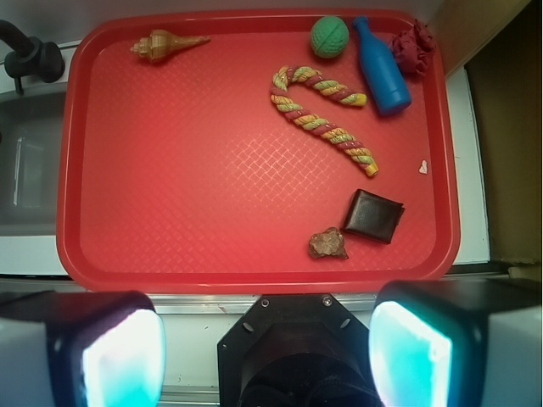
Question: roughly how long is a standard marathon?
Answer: a marathon is about 42.2 kilometres, or 26.2 miles.

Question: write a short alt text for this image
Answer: an overhead view of assorted small items scattered on a red tray beside a sink.

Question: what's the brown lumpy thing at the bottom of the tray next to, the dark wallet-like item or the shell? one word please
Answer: wallet

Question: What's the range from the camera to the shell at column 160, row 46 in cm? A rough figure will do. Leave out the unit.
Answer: 29

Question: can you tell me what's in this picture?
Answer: a red tray with a handful of small objects on it, including a spiral shell, a green ball, a blue bottle, a bent twisted rope, a dark square item and a brown lump, seen from above with part of a gripper at the bottom.

